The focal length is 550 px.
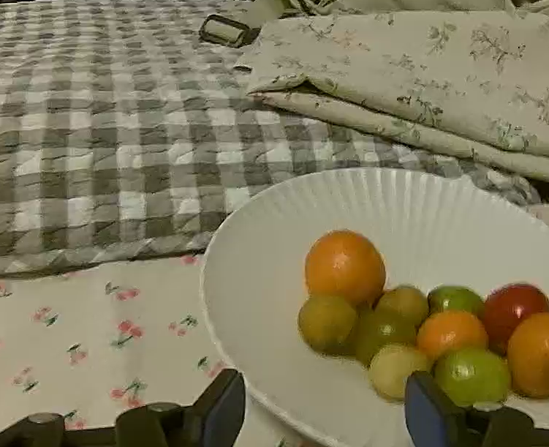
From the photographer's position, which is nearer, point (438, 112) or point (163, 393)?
point (163, 393)

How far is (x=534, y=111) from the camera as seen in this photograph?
16.73 inches

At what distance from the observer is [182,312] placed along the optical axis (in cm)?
28.1

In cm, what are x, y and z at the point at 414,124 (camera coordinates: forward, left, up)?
(37.4, -9.8, 7.1)

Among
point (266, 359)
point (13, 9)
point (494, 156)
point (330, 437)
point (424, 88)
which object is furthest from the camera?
point (13, 9)

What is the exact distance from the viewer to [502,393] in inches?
8.26

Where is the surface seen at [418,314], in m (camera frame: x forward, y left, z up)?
(0.256, -0.070, -0.044)

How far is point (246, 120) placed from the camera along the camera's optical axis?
1.174ft

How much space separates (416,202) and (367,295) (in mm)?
92

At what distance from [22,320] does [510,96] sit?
0.42 meters

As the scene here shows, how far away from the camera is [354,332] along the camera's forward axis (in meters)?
0.25

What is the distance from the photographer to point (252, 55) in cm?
43.8

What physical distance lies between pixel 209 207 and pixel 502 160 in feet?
0.70

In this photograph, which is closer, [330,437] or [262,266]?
[330,437]

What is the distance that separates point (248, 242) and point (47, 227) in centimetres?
11.6

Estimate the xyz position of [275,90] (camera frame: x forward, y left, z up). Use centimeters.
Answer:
(36.1, 0.0, 9.0)

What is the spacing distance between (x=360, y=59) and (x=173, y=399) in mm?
334

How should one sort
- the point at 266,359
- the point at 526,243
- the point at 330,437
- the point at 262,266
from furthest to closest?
the point at 526,243, the point at 262,266, the point at 266,359, the point at 330,437

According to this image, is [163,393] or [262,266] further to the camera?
[262,266]

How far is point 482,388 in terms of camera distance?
209 mm

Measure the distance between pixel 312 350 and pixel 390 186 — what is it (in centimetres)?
12.9

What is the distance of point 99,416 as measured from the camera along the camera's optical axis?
221mm

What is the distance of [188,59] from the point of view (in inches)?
17.61
